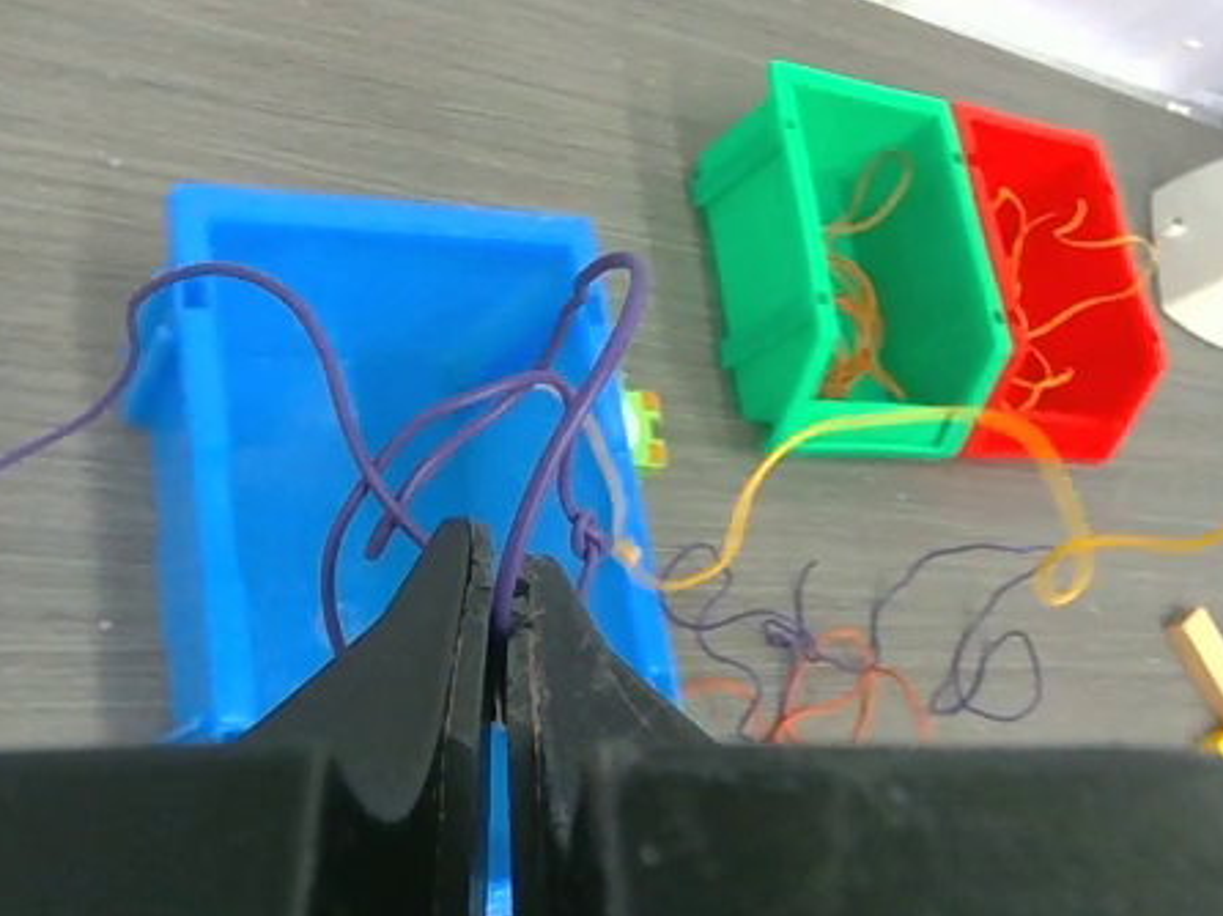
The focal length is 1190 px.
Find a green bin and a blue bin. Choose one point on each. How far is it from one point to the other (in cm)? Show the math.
Green bin: pixel (777, 168), depth ~ 55.8 cm
Blue bin: pixel (431, 283), depth ~ 43.7 cm
Offset across the image ~ 16.8 cm
Depth offset = 55.8 - 43.7 = 12.1 cm
Distance = sqrt(offset across the image**2 + depth offset**2) = sqrt(16.8**2 + 12.1**2) = 20.7 cm
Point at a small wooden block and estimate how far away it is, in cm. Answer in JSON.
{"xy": [1196, 640], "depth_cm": 67.3}
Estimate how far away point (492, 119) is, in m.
0.576
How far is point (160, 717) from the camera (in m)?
0.419
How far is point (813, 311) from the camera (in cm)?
52.4
